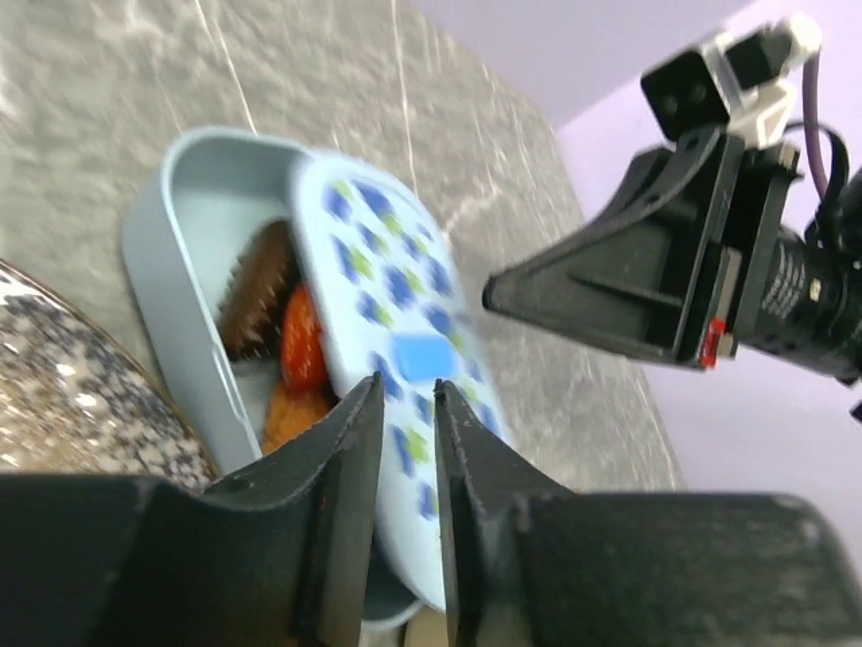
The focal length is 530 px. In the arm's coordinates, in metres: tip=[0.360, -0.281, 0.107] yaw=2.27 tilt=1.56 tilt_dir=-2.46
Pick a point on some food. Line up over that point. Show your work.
Food: pixel (303, 364)
Going straight down, the gripper lands at: (232, 471)
Offset right in the image ≈ -0.004 m
Offset up in the image ≈ 0.028 m
Image right, in the arm's axes = (cos(yaw), sin(yaw)) = (cos(2.27), sin(2.27)) = (-0.644, 0.765)
Image up, in the arm's axes = (-sin(yaw), cos(yaw)) = (-0.765, -0.644)
Move = offset right × image right + offset up × image up = -0.004 × (-0.644, 0.765) + 0.028 × (-0.765, -0.644) = (-0.019, -0.021) m
Target = tip + move = (0.360, -0.281) + (-0.019, -0.021) = (0.341, -0.302) m
Length of the move = √((-0.019)² + (-0.021)²) = 0.028 m
Lined up before moving (within 0.02 m)? 0.028 ≥ 0.02, so no
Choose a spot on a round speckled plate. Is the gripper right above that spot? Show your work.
Round speckled plate: pixel (82, 410)
Going straight down, the gripper lands at: (232, 471)
Offset right in the image ≈ -0.057 m
Offset up in the image ≈ -0.003 m
Image right, in the arm's axes = (cos(yaw), sin(yaw)) = (cos(2.27), sin(2.27)) = (-0.644, 0.765)
Image up, in the arm's axes = (-sin(yaw), cos(yaw)) = (-0.765, -0.644)
Move = offset right × image right + offset up × image up = -0.057 × (-0.644, 0.765) + (-0.003) × (-0.765, -0.644) = (0.039, -0.042) m
Target = tip + move = (0.360, -0.281) + (0.039, -0.042) = (0.399, -0.323) m
Length of the move = √(0.039² + (-0.042)²) = 0.057 m
Lined up (within 0.02 m)? 0.057 ≥ 0.02, so no
